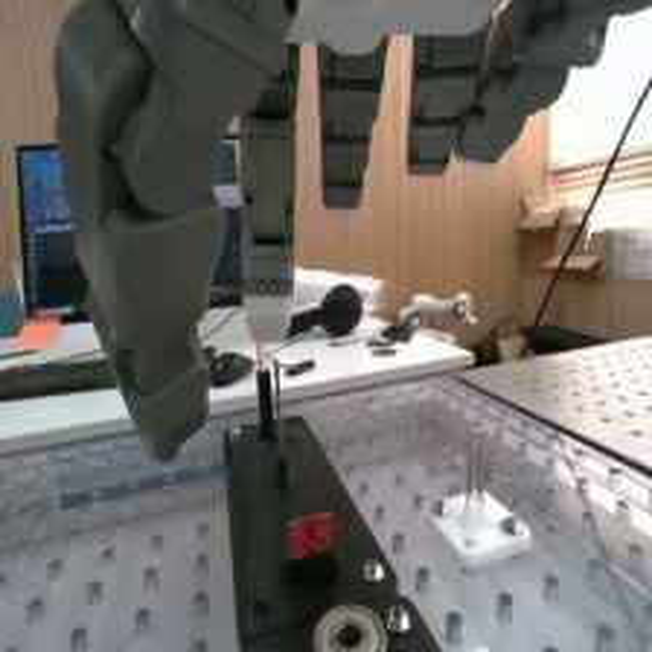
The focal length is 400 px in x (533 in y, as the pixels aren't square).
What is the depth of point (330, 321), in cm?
99.9
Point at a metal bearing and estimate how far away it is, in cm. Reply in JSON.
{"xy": [344, 627], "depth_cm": 13.0}
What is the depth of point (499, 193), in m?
3.020
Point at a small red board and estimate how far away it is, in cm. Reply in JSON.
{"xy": [307, 537], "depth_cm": 17.4}
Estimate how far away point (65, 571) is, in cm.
20.3
